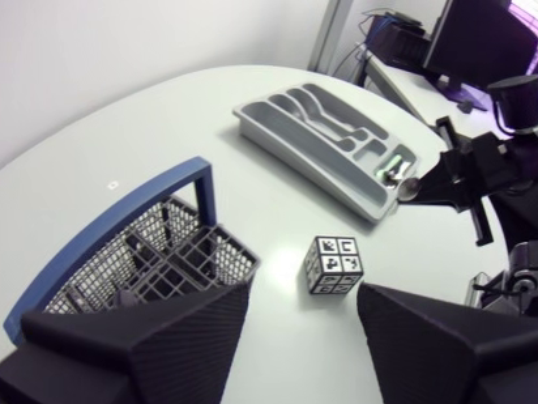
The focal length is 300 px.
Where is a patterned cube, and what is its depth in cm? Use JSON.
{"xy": [333, 267], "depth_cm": 37.7}
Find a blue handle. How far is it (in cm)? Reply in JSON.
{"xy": [191, 171], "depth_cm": 21.6}
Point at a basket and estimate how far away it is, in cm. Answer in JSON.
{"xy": [153, 252], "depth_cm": 26.9}
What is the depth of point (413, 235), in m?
0.539
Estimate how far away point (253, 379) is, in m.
0.313
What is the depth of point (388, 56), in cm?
119.4
